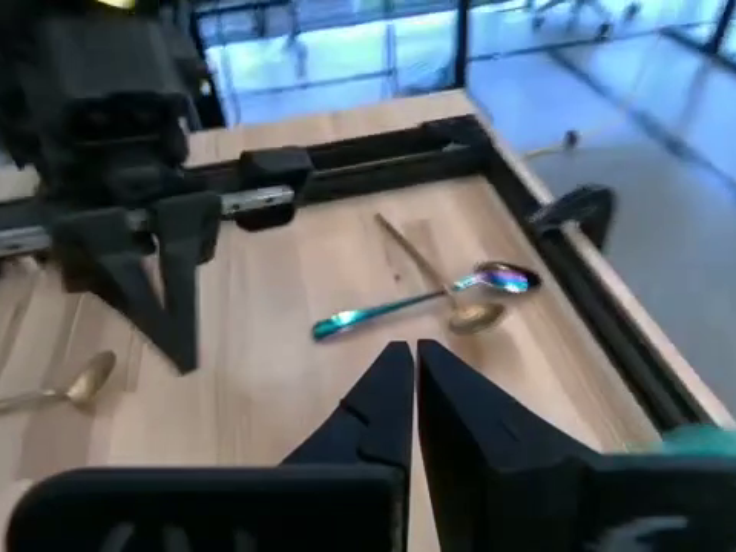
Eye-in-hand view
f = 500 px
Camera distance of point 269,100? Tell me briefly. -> Around 260.9 centimetres.
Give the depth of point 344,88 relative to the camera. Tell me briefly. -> It's roughly 264.4 centimetres from the lens.
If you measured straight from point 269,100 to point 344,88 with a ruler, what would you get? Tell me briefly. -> Just about 40.1 centimetres.
